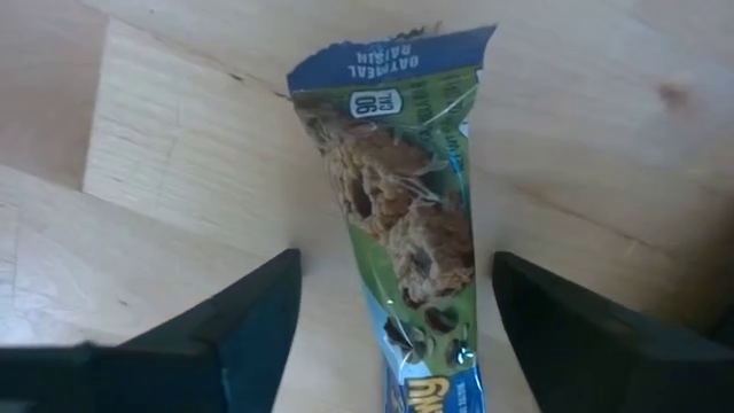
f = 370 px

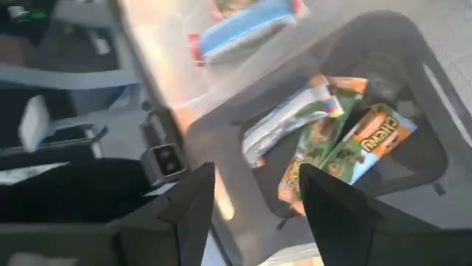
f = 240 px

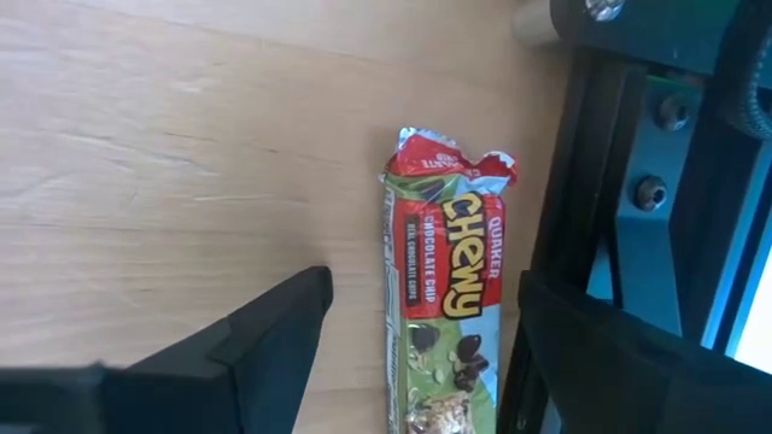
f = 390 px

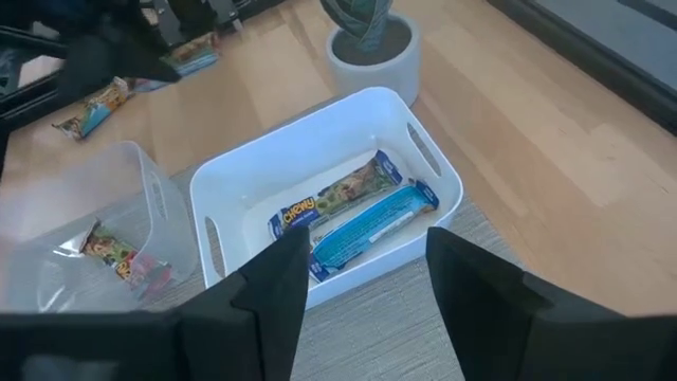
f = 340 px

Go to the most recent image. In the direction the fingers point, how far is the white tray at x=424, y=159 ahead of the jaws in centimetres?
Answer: ~18.1 cm
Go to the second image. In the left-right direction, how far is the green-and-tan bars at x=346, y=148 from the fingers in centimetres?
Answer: 8.0 cm to the right
